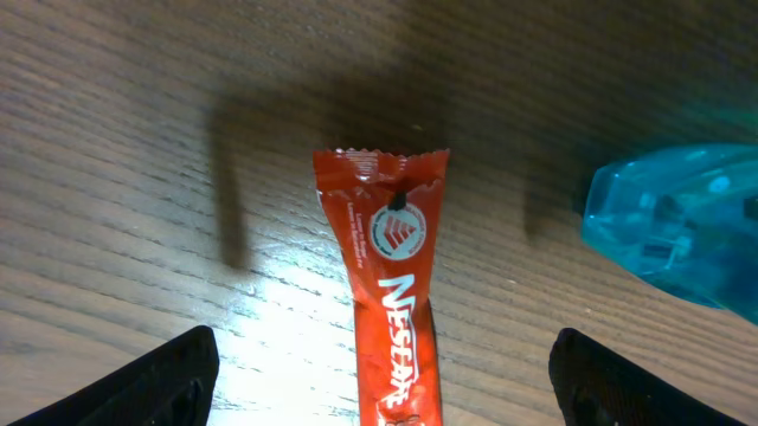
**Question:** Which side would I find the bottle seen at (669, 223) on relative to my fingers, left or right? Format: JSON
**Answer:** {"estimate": "right"}

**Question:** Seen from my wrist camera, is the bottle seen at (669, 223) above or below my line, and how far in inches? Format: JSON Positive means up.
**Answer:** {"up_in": 1.2}

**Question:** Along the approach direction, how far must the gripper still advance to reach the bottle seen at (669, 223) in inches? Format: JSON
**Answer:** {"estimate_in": 0.5}

